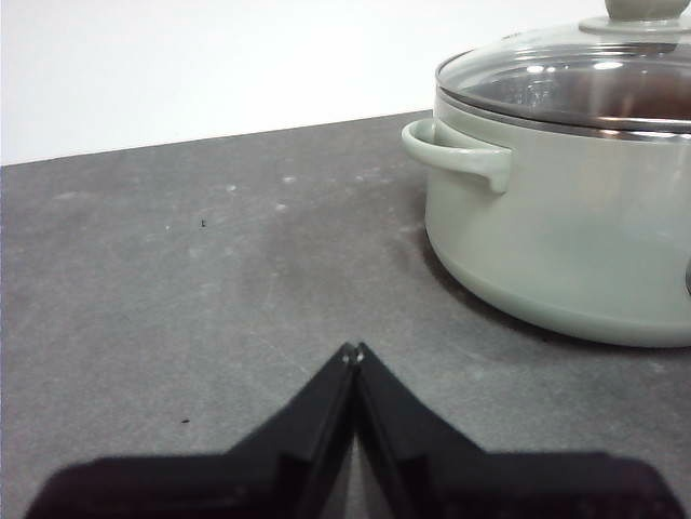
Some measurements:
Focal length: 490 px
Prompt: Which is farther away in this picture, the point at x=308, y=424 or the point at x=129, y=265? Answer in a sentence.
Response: Out of the point at x=308, y=424 and the point at x=129, y=265, the one further from the camera is the point at x=129, y=265.

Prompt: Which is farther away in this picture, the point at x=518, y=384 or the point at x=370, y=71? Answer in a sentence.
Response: Out of the point at x=518, y=384 and the point at x=370, y=71, the one further from the camera is the point at x=370, y=71.

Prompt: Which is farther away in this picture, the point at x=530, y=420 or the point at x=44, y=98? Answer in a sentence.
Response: Out of the point at x=530, y=420 and the point at x=44, y=98, the one further from the camera is the point at x=44, y=98.

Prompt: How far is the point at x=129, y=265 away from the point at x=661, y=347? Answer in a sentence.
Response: The actual distance between the point at x=129, y=265 and the point at x=661, y=347 is close to 396 millimeters.

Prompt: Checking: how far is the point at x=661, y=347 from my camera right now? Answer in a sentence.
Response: The z-distance from the camera to the point at x=661, y=347 is 295 millimeters.

